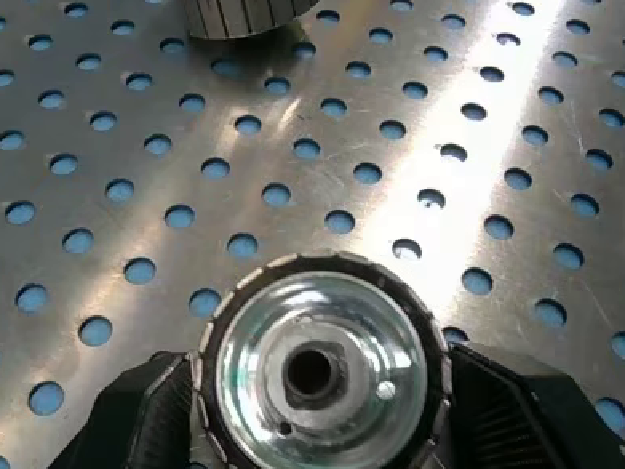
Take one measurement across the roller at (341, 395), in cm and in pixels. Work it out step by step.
True span ≈ 4.1 cm
Opposite edges: (216, 313), (429, 452)
Span in pixels = √((429 − 216)² + (452 − 313)²) = 254 px
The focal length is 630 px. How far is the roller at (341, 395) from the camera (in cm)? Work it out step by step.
Distance from the camera = focal length × true span / span in pixels = 630 × 4.1 / 254 = 10.2 cm
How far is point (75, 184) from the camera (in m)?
0.136
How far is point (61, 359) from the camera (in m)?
0.115
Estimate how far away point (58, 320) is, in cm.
11.9
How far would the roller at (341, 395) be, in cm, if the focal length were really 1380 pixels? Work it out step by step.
Distance from the camera = focal length × true span / span in pixels = 1380 × 4.1 / 254 = 22.3 cm
